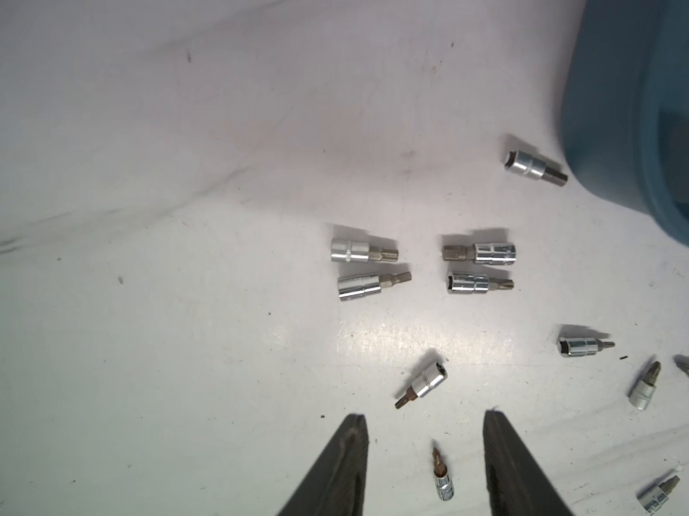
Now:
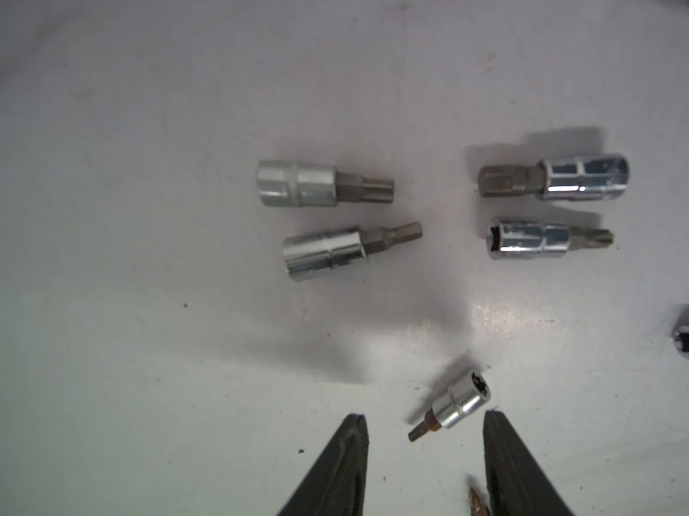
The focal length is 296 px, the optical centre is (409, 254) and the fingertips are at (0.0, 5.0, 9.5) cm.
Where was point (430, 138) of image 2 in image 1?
[418, 230]
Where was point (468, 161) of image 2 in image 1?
[437, 242]
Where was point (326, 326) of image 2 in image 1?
[351, 330]
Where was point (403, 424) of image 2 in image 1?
[392, 398]
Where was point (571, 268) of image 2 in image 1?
[494, 300]
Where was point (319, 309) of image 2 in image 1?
[348, 319]
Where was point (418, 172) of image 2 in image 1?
[410, 245]
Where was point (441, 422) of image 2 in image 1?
[417, 393]
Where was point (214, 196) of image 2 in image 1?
[302, 254]
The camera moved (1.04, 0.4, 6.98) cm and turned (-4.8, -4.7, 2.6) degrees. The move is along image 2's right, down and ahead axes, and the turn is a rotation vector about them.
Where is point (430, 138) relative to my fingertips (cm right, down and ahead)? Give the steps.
Same point in image 1: (418, 230)
Lens distortion: small, but non-square pixels can throw off triangulation
Estimated depth ≈ 7.7 cm
Right of the camera ≈ 0.5 cm
Down from the camera ≈ -2.8 cm
From the fingertips = (right, down, depth) − fingertips = (0.5, -2.8, 7.7) − (0.0, 5.0, 9.5) = (0.5, -7.8, -1.8) cm
Would the fingertips close on that exact spot? no
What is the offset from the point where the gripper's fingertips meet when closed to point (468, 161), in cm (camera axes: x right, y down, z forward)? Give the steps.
Same point in image 1: (437, 242)
Lens distortion: small
Corrected for the turn = (437, 242) rotated by (4.8, 4.7, -2.6) degrees = (461, 215)
Disparity in y = 215 − 161 = 54 px
Pixels from centre = 215 − 254 = -39 px
Depth = (focal length × move down − pixels from centre × move ahead) / disparity = (296 × 0.4 − (-39) × 6.98) / 54 = (118.4 − (-272.22)) / 54 = 390.62 / 54 = 7.2 cm
Right of the camera ≈ 1.4 cm
Down from the camera ≈ -2.1 cm
From the fingertips = (right, down, depth) − fingertips = (1.4, -2.1, 7.2) − (0.0, 5.0, 9.5) = (1.4, -7.1, -2.3) cm
Would the fingertips close on that exact spot? no
